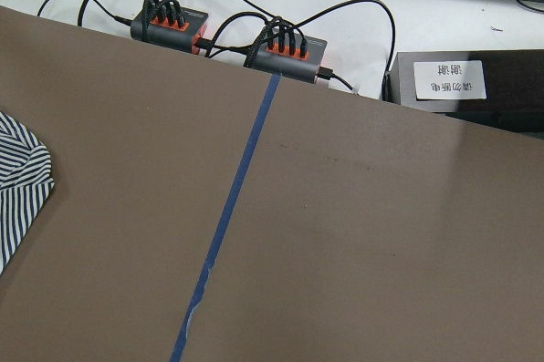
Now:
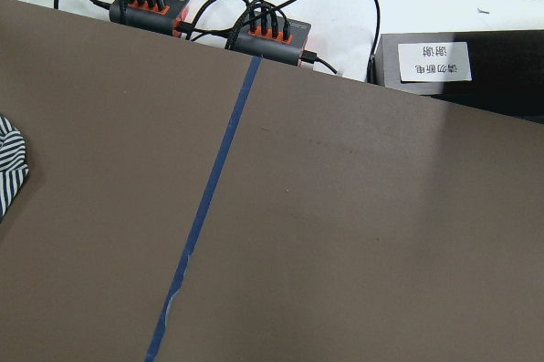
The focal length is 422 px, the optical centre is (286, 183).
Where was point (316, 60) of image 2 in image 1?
[332, 76]
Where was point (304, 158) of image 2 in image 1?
[322, 174]
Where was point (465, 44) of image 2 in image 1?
[479, 62]
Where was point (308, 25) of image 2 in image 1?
[325, 43]
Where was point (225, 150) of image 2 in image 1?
[245, 166]
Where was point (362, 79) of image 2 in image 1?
[378, 96]
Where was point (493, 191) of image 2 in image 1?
[508, 209]
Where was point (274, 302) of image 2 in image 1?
[292, 316]
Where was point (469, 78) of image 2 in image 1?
[484, 97]
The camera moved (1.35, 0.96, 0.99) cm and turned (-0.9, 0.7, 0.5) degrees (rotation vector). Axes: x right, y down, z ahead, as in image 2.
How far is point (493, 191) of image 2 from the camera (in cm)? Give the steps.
Same point in image 1: (508, 209)
Lens distortion: small
With the camera's turn undone = (508, 209) rotated by (0.9, -0.7, -0.5) degrees = (501, 200)
Shift in y = 200 - 191 = 9 px, too small to triangulate
Depth: about 41.7 cm
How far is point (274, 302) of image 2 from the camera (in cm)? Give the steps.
Same point in image 1: (292, 316)
Lens distortion: small
With the camera's turn undone = (292, 316) rotated by (0.9, -0.7, -0.5) degrees = (288, 309)
Shift in x = 288 - 274 = 14 px
Pixels from centre = 288 - 286 = 2 px
Depth = (focal length * move right - pixels from centre * move ahead) / shift = (422 * 1.35 - 2 * 0.99) / 14 = (569.7 - 1.98) / 14 = 567.72 / 14 = 40.6 cm
